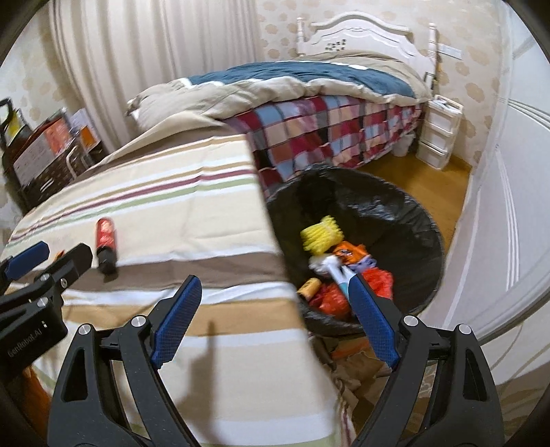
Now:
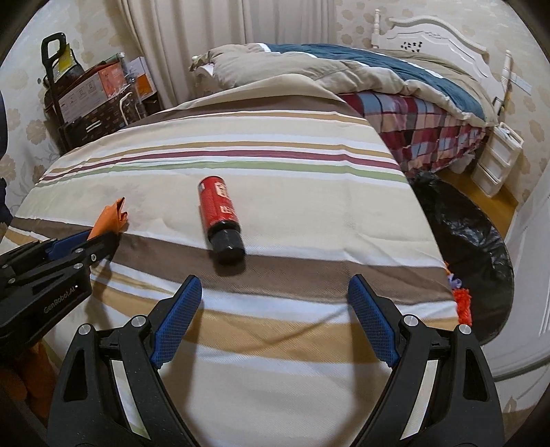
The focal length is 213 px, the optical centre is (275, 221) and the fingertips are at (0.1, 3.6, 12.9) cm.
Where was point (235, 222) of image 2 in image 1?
[107, 246]
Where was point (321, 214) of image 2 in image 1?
[166, 229]
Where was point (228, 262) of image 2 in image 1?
[109, 273]
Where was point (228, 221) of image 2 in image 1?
[102, 246]
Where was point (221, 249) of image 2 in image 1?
[99, 265]
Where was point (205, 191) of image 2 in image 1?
[97, 229]
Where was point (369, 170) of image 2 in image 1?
[218, 182]
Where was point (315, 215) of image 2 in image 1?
[162, 231]
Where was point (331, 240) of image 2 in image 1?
[167, 246]
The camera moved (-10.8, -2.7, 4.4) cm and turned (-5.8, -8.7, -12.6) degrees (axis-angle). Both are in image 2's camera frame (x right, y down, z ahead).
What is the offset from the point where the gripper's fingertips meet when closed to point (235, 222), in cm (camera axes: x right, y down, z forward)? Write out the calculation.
In image 1: (107, 246)
Lens distortion: too large to triangulate
Depth by eye: about 13.4 cm
Right of the camera = (x - centre x) * depth / focal length = (235 - 275) * 13.4 / 213 = -2.5 cm
Down from the camera = (y - centre y) * depth / focal length = (222 - 221) * 13.4 / 213 = 0.1 cm
Offset = (right, down, depth) - fingertips = (-2.5, 0.1, 13.4) - (0.1, 3.6, 12.9) = (-2.6, -3.5, 0.5) cm
Between the fingers? no
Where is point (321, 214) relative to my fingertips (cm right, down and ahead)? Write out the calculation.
In image 1: (166, 229)
Lens distortion: too large to triangulate
Depth by eye: about 15.6 cm
Right of the camera = (x - centre x) * depth / focal length = (321 - 275) * 15.6 / 213 = 3.4 cm
Down from the camera = (y - centre y) * depth / focal length = (214 - 221) * 15.6 / 213 = -0.5 cm
Offset = (right, down, depth) - fingertips = (3.4, -0.5, 15.6) - (0.1, 3.6, 12.9) = (3.3, -4.1, 2.7) cm
Between the fingers? no
